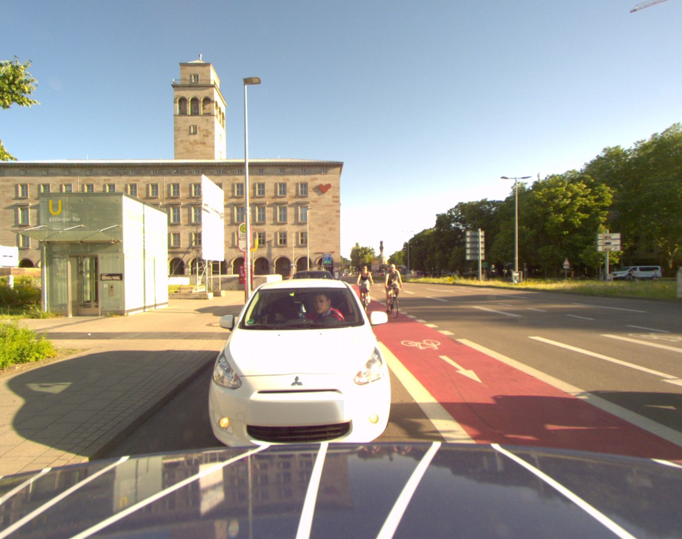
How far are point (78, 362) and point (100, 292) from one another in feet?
20.2

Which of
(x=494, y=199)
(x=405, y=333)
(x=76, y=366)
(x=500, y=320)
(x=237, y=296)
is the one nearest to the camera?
(x=76, y=366)

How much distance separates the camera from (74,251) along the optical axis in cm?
1083

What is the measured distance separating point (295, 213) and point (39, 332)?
159 ft

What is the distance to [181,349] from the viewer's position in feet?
22.6

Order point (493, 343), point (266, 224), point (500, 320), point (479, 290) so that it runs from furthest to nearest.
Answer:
point (266, 224)
point (479, 290)
point (500, 320)
point (493, 343)

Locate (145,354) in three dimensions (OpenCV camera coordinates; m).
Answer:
(-3.92, 1.69, 6.39)

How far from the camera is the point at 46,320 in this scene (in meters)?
10.5

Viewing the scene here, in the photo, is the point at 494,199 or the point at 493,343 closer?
the point at 493,343

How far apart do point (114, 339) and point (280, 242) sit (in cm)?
4846

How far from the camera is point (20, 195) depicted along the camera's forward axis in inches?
2067

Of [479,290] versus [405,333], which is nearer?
[405,333]

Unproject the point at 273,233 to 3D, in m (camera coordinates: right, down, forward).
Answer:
(-11.62, -5.98, 55.50)

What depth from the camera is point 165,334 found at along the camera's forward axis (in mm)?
8484

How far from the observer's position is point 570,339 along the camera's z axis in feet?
25.9

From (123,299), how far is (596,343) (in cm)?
1336

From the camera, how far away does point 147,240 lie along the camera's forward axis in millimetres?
12559

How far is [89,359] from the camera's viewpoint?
6036mm

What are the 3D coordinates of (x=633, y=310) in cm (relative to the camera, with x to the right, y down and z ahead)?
(1011, 144, 1208)

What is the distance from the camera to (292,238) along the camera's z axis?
55775 mm

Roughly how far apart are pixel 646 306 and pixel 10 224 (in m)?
77.6

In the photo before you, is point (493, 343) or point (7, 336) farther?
point (493, 343)

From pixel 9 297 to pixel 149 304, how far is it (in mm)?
6112
